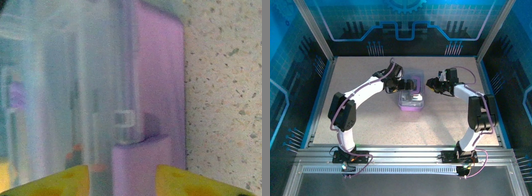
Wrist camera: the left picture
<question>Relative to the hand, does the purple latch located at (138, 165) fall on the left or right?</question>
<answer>I'm going with right.</answer>
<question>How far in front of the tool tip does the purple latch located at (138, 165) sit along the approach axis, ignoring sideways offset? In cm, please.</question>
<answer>I'd say 2.0 cm.</answer>
